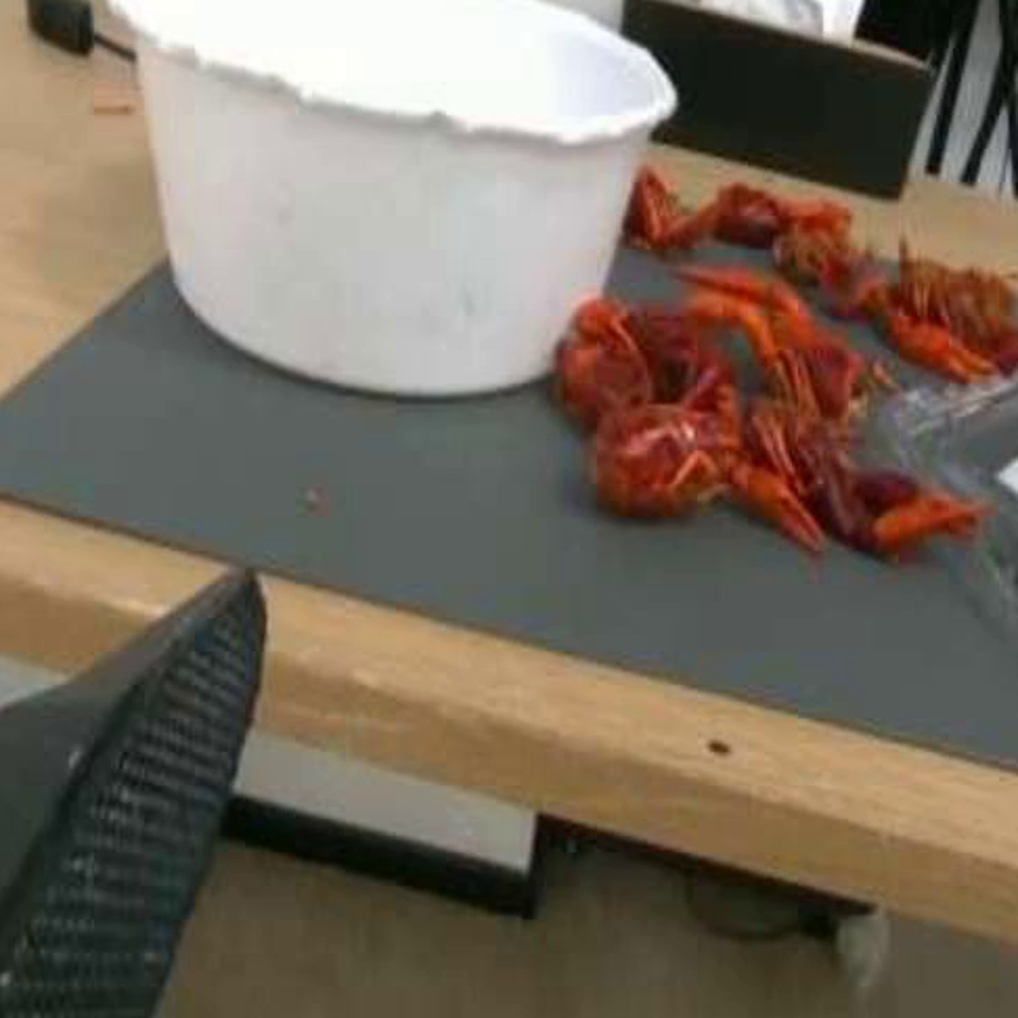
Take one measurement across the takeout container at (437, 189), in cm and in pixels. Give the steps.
Actual span ≈ 17.9 cm
Endpoints: (150, 122), (617, 232)
Span in pixels = √((617 − 150)² + (232 − 122)²) = 480 px
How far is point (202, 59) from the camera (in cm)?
33.9
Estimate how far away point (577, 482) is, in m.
0.37
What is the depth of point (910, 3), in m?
2.45
